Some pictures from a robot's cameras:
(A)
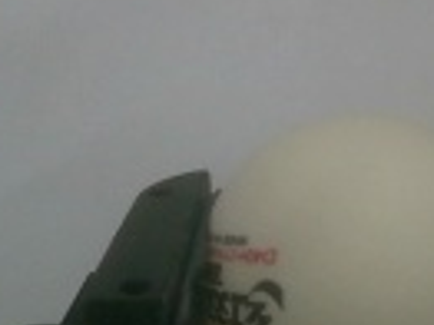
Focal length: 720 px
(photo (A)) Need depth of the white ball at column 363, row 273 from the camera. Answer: 6.7 cm
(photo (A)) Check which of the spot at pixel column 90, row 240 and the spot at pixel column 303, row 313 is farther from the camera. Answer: The spot at pixel column 90, row 240
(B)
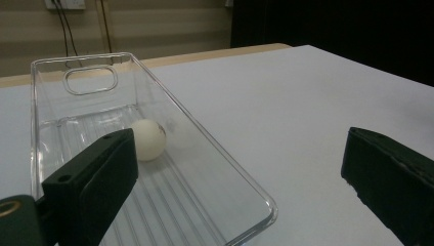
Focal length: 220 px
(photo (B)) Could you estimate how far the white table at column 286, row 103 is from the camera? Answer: 35.7 cm
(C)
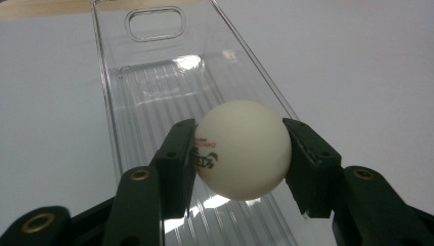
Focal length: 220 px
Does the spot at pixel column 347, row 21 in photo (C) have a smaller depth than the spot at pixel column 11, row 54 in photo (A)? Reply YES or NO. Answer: NO
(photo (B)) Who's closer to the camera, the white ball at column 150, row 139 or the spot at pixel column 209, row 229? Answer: The spot at pixel column 209, row 229
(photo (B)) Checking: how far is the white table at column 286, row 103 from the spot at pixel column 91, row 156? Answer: 33.3 cm
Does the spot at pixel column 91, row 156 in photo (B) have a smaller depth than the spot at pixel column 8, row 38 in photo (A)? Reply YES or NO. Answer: YES
